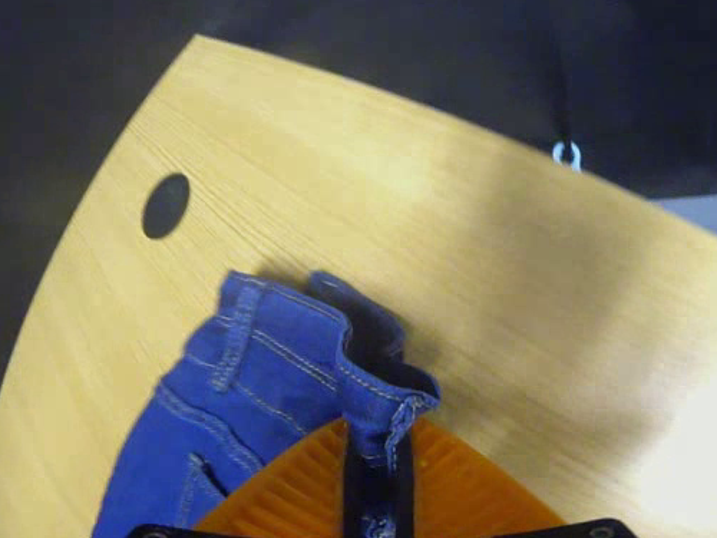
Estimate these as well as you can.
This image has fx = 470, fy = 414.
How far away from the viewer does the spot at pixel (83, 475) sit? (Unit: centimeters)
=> Its depth is about 30.9 cm.
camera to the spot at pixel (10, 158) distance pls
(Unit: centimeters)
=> Roughly 26.9 cm.
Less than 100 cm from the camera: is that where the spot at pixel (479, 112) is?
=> yes
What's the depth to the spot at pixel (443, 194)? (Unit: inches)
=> Estimated at 8.5 in.
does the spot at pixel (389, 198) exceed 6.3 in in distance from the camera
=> yes
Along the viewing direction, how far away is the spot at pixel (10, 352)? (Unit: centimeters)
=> 36.9 cm, roughly.
